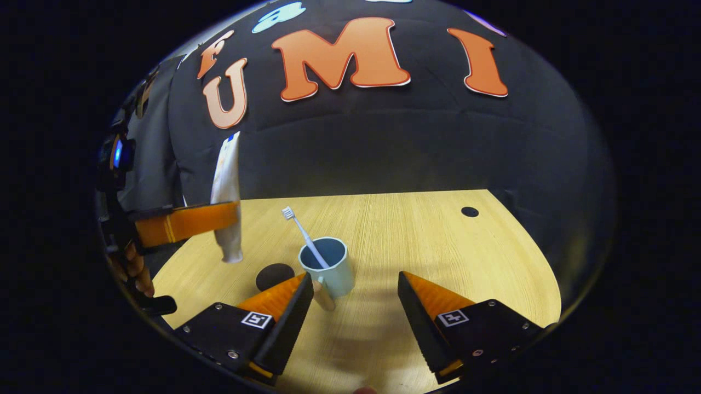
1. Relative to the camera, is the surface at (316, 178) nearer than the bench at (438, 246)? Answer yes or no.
No.
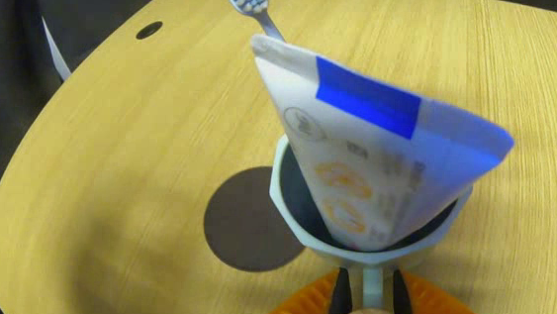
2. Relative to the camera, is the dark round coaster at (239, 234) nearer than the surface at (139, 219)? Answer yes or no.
Yes.
